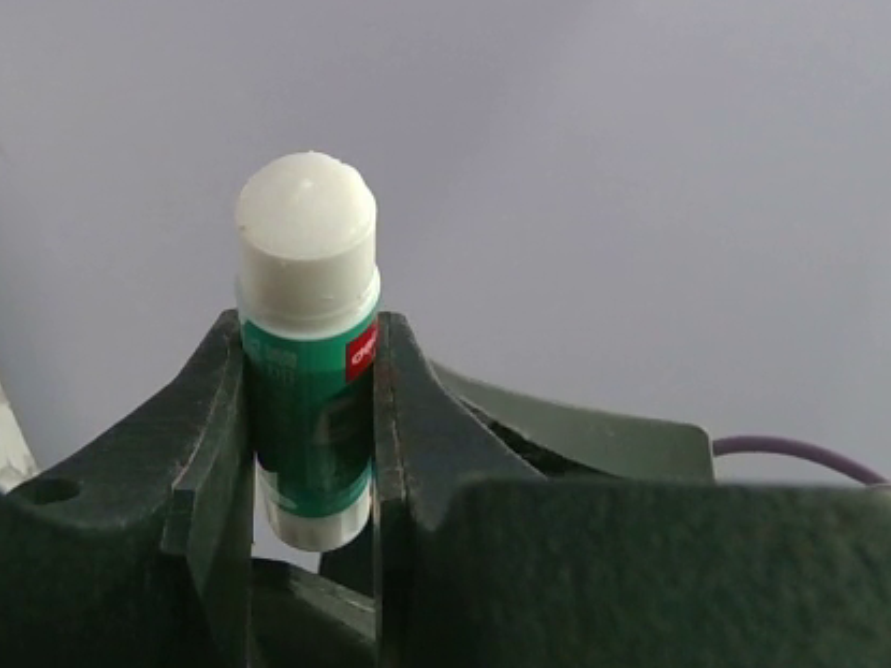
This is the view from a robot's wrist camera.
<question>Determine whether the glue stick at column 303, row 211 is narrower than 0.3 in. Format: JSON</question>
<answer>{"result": false}</answer>
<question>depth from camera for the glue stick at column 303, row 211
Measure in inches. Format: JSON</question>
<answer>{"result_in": 4.1}</answer>
